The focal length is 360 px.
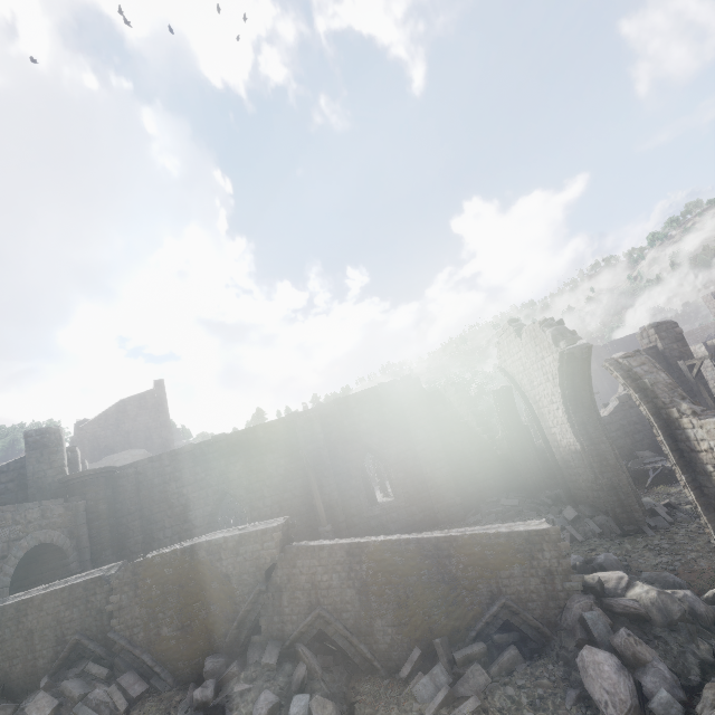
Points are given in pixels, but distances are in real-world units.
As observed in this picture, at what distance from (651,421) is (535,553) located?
4.27 metres

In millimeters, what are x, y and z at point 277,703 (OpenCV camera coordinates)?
(-1500, 6495, 6715)

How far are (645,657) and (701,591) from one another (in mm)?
2959

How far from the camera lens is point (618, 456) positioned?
37.1ft

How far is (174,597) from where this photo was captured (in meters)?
8.45

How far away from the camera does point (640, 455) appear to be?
53.8 ft

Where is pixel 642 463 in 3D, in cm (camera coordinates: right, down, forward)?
(1259, 466, 1577)

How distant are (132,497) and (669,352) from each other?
2850cm

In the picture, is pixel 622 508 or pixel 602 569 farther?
pixel 622 508

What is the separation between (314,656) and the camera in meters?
7.71

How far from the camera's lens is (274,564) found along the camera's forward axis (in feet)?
29.2

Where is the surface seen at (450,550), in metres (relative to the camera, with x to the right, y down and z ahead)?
(2.09, 4.32, 8.02)

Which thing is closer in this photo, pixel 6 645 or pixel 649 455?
pixel 6 645

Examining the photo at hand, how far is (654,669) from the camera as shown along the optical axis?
20.0 ft

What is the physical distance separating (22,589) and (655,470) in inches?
1038

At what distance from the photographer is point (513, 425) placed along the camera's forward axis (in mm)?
17281

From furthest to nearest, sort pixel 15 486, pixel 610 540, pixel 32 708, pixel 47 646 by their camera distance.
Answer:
pixel 15 486 → pixel 610 540 → pixel 47 646 → pixel 32 708

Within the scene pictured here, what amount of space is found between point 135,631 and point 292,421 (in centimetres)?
1077

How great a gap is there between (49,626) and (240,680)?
5.68 metres

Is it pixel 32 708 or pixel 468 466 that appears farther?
pixel 468 466

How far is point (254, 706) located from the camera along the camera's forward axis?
266 inches

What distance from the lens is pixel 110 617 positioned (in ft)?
29.0

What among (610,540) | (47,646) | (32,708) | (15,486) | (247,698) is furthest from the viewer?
(15,486)
